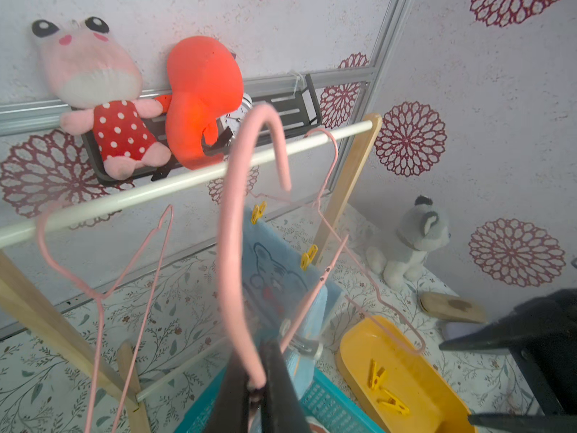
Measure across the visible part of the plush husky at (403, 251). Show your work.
Real span ≈ 22.2 cm
Opposite edges: (382, 274), (443, 212)
Apparent span = sqrt((443 - 382)^2 + (274 - 212)^2) = 87 px
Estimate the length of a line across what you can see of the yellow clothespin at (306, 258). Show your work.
Real span ≈ 4.8 cm
Opposite edges: (300, 267), (316, 245)
Apparent span = sqrt((316 - 300)^2 + (267 - 245)^2) = 27 px
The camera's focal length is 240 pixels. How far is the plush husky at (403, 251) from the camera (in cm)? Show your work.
Depth = focal length * real span / apparent span = 240 * 22.2 / 87 = 61.2 cm
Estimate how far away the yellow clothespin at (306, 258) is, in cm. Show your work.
Depth = focal length * real span / apparent span = 240 * 4.8 / 27 = 42.7 cm
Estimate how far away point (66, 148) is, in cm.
41.3
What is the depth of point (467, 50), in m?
0.562
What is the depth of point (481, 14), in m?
0.526
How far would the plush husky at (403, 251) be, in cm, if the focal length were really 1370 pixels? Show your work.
Depth = focal length * real span / apparent span = 1370 * 22.2 / 87 = 349.6 cm
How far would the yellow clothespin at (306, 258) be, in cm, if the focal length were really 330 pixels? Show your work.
Depth = focal length * real span / apparent span = 330 * 4.8 / 27 = 58.7 cm
